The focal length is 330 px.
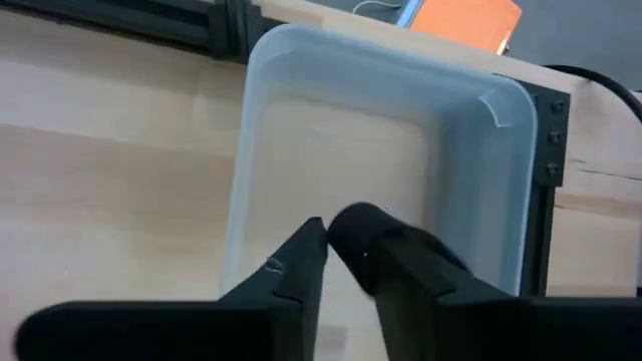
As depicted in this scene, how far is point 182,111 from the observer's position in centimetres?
17.2

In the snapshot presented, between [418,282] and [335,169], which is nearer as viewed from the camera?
[418,282]

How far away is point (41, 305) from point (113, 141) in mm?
84

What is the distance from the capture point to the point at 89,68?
0.16 metres

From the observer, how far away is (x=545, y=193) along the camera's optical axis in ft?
0.68

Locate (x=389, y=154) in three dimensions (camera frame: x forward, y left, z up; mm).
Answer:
(197, -43, 15)

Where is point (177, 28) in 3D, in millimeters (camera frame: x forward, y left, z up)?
(158, 69, 73)

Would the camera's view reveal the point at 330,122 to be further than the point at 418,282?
Yes

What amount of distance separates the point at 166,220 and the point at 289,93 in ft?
0.31

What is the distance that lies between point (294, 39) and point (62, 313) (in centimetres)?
13.9

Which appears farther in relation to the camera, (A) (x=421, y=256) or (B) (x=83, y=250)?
(B) (x=83, y=250)

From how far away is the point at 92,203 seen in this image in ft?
0.53

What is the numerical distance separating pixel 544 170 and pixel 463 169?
0.170 feet

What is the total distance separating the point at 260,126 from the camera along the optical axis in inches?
7.07

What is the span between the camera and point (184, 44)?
168 millimetres

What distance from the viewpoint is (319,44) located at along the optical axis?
0.492 feet

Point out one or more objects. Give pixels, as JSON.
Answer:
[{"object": "clear basket", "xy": [483, 130]}, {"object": "black band", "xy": [357, 224]}]

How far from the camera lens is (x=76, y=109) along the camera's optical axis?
160 mm
